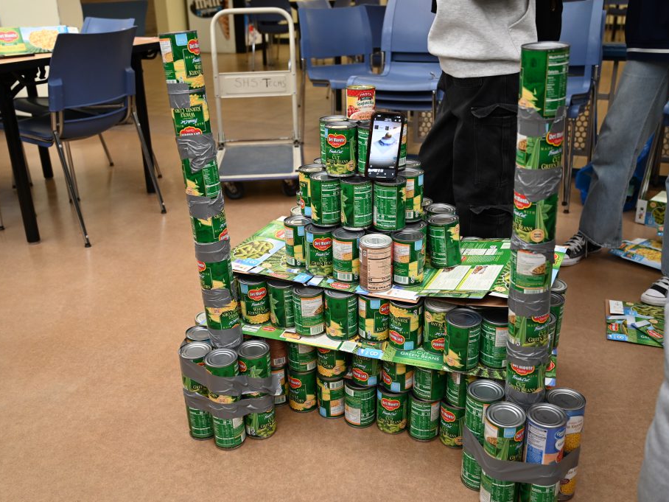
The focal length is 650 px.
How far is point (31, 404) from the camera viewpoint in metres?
1.99

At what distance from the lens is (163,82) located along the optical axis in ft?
24.6

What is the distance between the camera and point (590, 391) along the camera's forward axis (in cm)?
195

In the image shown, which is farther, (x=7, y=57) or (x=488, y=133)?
(x=7, y=57)

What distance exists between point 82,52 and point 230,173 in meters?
0.96

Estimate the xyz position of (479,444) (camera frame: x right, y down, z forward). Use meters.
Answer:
(0.34, 0.45, 1.51)

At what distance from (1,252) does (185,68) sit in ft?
6.71

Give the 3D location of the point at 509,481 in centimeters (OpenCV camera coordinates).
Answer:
(40, 52, 146)

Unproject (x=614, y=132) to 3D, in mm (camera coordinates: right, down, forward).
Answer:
(1061, -450, 2455)

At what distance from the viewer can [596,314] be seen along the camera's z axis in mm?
2374

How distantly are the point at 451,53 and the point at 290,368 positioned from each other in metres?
1.06

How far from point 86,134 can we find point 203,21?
293 inches

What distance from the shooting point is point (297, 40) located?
924cm

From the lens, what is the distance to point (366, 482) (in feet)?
5.38

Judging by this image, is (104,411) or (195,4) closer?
(104,411)

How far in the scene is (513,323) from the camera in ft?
4.85

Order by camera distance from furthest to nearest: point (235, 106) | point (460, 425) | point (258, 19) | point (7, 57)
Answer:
point (258, 19)
point (235, 106)
point (7, 57)
point (460, 425)

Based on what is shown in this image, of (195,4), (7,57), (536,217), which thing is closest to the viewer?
(536,217)

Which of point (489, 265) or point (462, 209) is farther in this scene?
point (462, 209)

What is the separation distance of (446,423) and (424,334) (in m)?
0.25

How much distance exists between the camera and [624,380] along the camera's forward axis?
1994 mm

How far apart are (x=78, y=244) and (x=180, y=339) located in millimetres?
1175

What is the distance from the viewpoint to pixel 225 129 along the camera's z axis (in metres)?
5.17
